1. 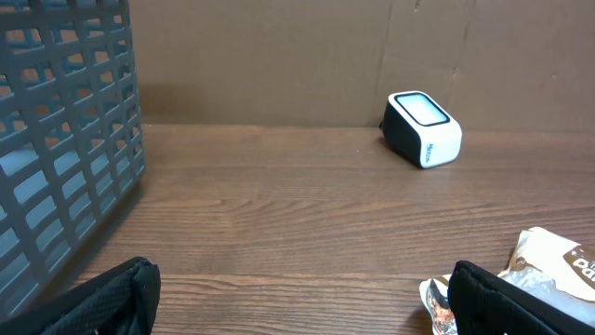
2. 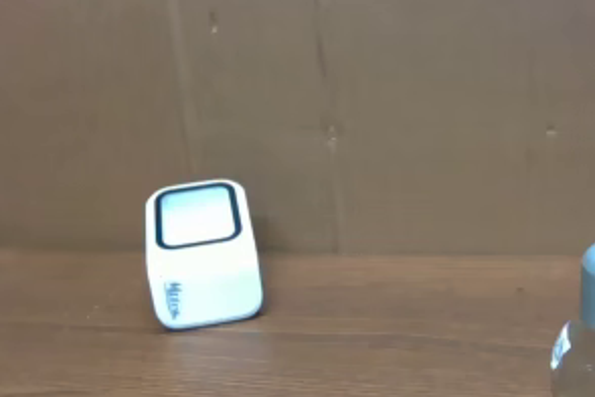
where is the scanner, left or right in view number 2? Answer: left
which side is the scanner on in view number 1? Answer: right
